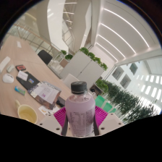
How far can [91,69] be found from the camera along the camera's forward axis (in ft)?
9.214

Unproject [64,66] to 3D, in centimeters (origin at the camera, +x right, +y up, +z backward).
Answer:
(-86.4, 68.3, -301.2)

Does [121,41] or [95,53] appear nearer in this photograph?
[121,41]

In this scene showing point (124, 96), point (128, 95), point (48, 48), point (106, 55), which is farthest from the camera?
point (106, 55)

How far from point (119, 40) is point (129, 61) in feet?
7.160

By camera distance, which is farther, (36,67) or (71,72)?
(71,72)

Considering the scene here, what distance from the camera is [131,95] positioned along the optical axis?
226.7cm

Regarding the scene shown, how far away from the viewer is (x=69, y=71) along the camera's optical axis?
289.8 centimetres

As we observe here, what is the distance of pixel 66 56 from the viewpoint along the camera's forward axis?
304.3 centimetres

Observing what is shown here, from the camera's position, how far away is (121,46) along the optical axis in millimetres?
4443

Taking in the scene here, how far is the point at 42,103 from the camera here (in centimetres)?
33.1

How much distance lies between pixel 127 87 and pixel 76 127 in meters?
7.077

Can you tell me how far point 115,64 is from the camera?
701.8 cm

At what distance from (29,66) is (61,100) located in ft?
1.675

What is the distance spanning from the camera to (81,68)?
9.334ft

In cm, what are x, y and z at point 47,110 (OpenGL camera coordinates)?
(-21.6, -18.9, -32.6)

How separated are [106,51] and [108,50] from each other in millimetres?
521

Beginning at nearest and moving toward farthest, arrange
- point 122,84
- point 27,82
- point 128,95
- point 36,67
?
point 27,82 < point 36,67 < point 128,95 < point 122,84

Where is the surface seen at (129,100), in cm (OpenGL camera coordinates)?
(231.7, -96.9, -221.9)

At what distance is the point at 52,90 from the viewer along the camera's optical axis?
49.6 cm

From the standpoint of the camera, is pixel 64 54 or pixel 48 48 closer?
pixel 64 54

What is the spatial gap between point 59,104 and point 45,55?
1.368 meters

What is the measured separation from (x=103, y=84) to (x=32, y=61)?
9.575 feet
